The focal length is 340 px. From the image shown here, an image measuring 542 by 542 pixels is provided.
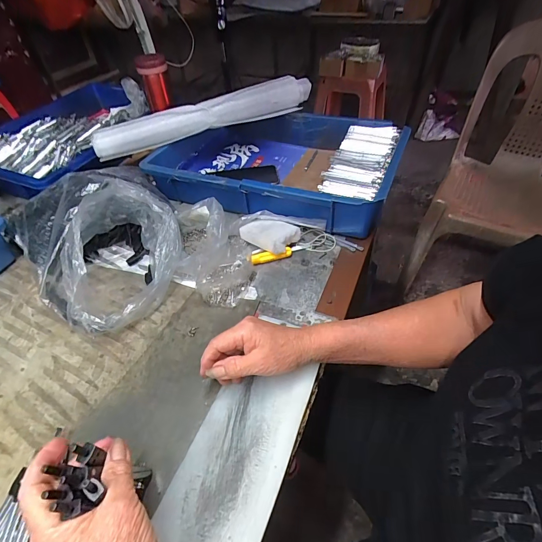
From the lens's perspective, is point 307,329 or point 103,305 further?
point 103,305

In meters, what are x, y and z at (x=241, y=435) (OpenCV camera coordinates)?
(-0.029, 0.163, 0.333)

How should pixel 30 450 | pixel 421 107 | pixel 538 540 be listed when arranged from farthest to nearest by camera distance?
pixel 421 107 > pixel 30 450 > pixel 538 540

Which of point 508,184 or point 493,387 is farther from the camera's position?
point 508,184

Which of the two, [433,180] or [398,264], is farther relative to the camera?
[433,180]

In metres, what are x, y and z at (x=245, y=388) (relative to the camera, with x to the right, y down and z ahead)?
(-0.028, 0.128, 0.367)

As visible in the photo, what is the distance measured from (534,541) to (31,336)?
0.530 m

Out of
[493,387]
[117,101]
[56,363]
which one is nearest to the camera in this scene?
[493,387]

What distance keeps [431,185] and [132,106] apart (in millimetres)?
1294

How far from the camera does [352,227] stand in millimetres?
513

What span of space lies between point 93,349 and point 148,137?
376 millimetres

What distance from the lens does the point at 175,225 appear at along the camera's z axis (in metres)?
0.490

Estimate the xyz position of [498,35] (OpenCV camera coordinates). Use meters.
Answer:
(0.962, -0.996, 1.419)

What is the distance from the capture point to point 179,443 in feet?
1.115

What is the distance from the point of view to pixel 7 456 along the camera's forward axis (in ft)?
1.123

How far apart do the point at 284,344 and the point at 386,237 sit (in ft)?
3.674

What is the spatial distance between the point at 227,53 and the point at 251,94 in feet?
4.556

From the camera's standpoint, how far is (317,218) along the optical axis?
0.517 m

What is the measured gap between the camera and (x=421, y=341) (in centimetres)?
34.9

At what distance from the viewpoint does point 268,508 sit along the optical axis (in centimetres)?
29.3

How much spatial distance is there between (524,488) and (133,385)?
1.184ft

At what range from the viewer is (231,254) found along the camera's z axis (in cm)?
50.4

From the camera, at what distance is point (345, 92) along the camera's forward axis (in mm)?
1376
